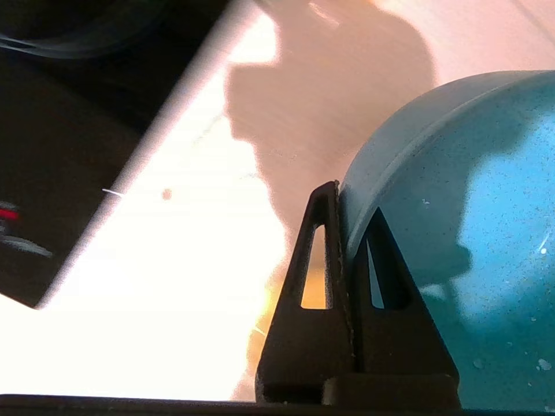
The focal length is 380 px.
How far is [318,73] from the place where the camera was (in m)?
0.376

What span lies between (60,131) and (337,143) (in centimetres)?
24.6

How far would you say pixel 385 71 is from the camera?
1.292ft

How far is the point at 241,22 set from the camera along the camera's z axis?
1.170ft

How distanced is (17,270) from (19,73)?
0.516 feet

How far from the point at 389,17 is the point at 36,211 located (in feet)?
1.261

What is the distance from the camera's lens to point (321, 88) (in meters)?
0.376

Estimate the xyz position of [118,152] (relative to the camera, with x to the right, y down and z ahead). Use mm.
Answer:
(-135, -47, 330)

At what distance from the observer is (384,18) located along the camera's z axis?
1.289ft

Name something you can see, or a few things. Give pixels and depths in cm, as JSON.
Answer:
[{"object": "light blue bowl", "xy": [509, 231], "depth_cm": 16.5}]

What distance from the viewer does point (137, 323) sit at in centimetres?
33.5

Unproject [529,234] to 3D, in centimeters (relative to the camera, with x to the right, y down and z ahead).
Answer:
(11.5, 1.2, 16.3)

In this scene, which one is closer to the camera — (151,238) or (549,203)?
(549,203)

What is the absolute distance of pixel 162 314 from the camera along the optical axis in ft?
1.112

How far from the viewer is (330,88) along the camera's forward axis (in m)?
0.378

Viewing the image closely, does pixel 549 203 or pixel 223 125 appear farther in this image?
pixel 223 125

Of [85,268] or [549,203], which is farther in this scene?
[85,268]

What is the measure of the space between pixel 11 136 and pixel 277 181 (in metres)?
0.219
